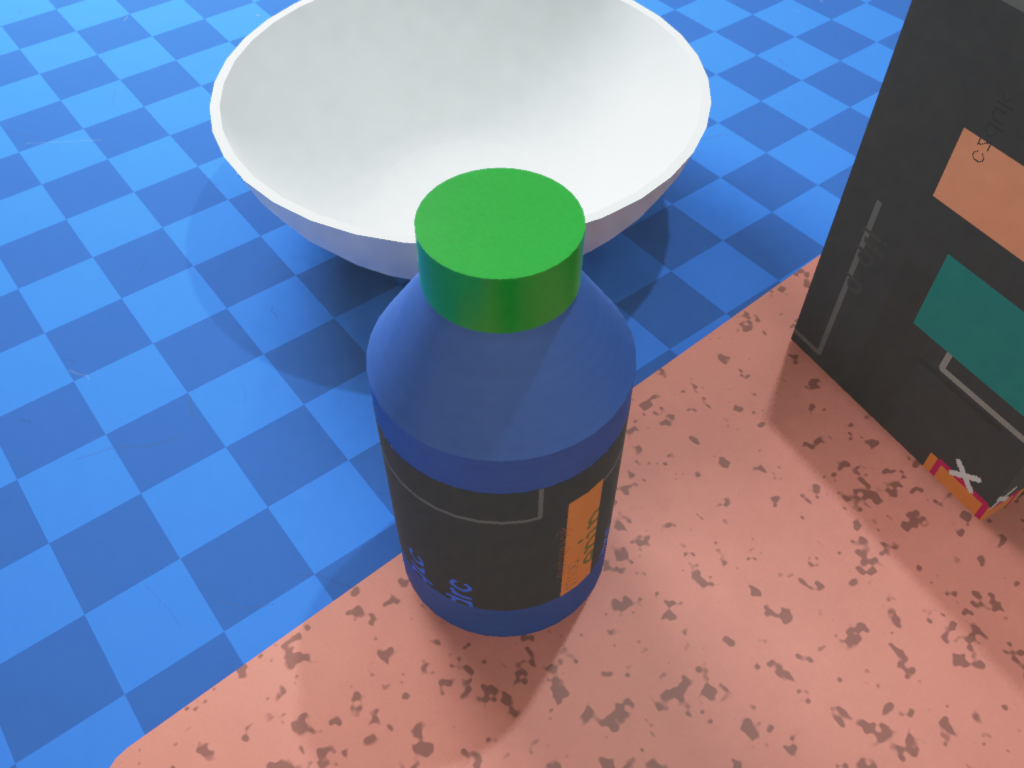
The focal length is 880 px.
[request] Between the bottle at (501, 404) and the bowl at (452, 108), which is nearer the lens?
1. the bowl
2. the bottle
[reply] 2
[request] quick q: the point at (187, 344) farther from cam than the point at (19, 651)?
1. No
2. Yes
[reply] 2
[request] From where this photo was taken, how far away is the point at (514, 166)?
1. 34 cm
2. 54 cm
[reply] 1
[request] Is the point at (591, 586) farther from the camera than the point at (526, 554)?
1. No
2. Yes
[reply] 2
[request] What is the true 3D distance from the bowl at (452, 108) to the bottle at (501, 404)?
1. 11 cm
2. 23 cm
[reply] 2
[request] What depth does the camera see the point at (363, 16) at?
1. 20 cm
2. 58 cm
3. 34 cm
4. 12 cm
[reply] 3
[request] From this vantage point, how far off is the point at (998, 324)?
1. 21 cm
2. 36 cm
3. 106 cm
4. 62 cm
[reply] 1
[request] Next, the distance between the point at (19, 651) and the point at (187, 344).
1. 48 cm
2. 11 cm
3. 17 cm
4. 29 cm
[reply] 2
